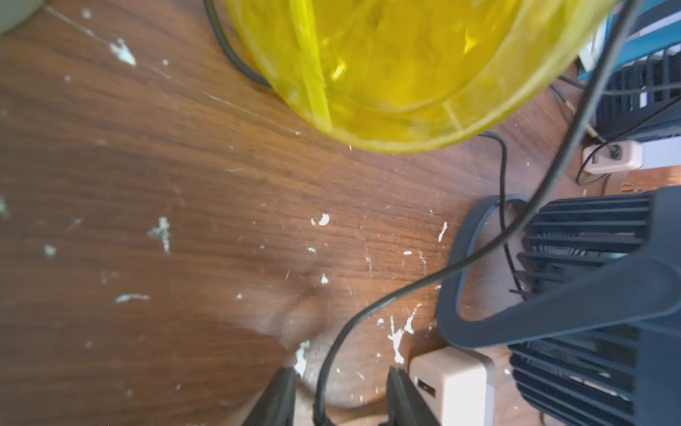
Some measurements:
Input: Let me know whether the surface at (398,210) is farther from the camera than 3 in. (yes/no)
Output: yes
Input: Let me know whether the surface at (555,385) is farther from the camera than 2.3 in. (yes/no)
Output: yes
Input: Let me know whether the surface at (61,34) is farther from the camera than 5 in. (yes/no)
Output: no
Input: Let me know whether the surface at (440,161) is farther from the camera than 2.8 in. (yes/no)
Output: yes
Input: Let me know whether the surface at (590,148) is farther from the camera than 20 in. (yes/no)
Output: no
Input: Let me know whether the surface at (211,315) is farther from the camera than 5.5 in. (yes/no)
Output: no
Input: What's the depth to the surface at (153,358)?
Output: ~3 in
